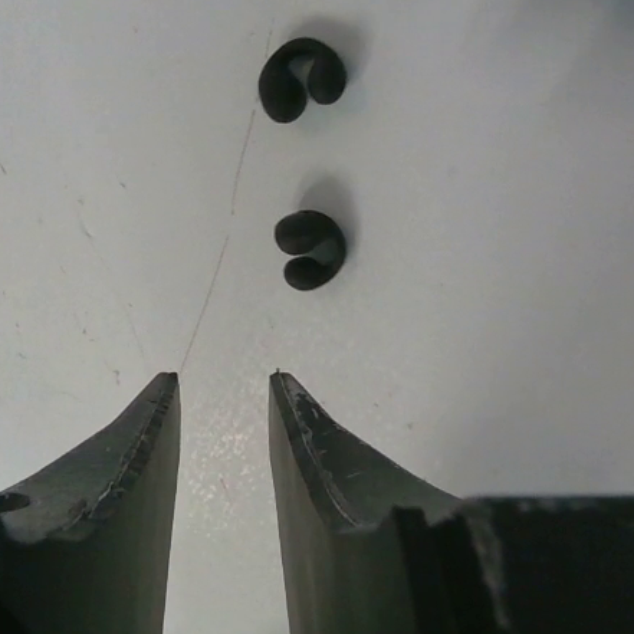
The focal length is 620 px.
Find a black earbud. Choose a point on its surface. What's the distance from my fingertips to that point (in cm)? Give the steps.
Where the fingertips would meet: at (224, 383), depth ≈ 14.9 cm
Black earbud: at (282, 94), depth ≈ 18.6 cm
Forward = object depth - fingertip depth = 18.6 - 14.9 = 3.7 cm
Right of the fingertips ≈ 1.7 cm
Down from the fingertips ≈ -8.3 cm
Total distance = √(forward² + right² + down²) = √(3.7² + 1.7² + (-8.3)²) = 9.2 cm
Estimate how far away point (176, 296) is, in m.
0.26
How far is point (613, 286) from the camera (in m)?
0.17
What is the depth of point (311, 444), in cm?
9.6
